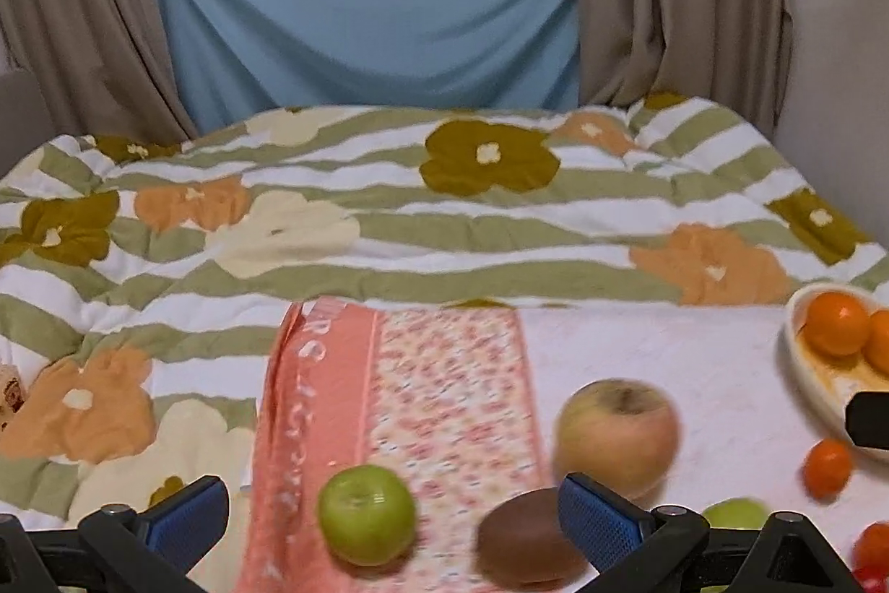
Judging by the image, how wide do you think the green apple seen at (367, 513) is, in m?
roughly 0.049 m
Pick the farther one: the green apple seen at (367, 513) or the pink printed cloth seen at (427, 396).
the pink printed cloth
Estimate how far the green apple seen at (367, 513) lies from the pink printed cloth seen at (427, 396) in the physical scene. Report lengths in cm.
roughly 12.7 cm
